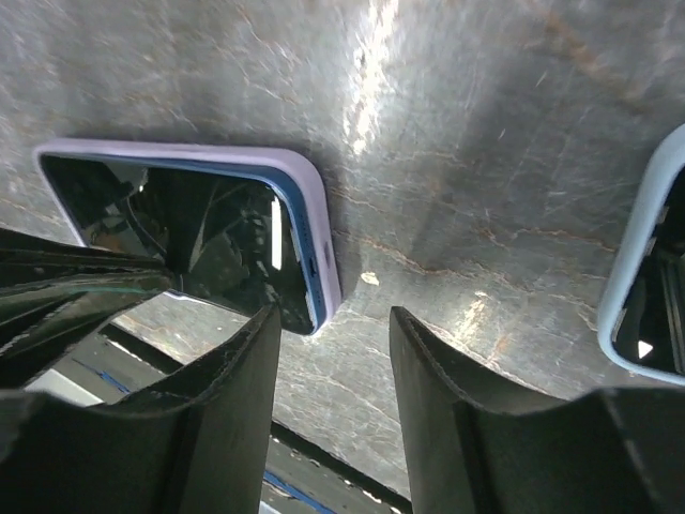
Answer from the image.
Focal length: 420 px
Depth of point (430, 120) from the viewer in m? Leave out the unit. -> 0.118
Depth of point (201, 286) from the viewer in m? Leave out the unit. -> 0.185
Depth of point (487, 45) from the viewer in m? Leave out the unit. -> 0.101
Depth of point (521, 282) from the viewer in m? Leave out the unit. -> 0.134
Depth of point (417, 277) from the viewer in m? Leave out the unit. -> 0.151
Depth of point (33, 348) from the viewer in m? Leave out the unit. -> 0.169
Need depth of point (246, 127) from the camera. Measure in m. Leave out the unit. -> 0.147
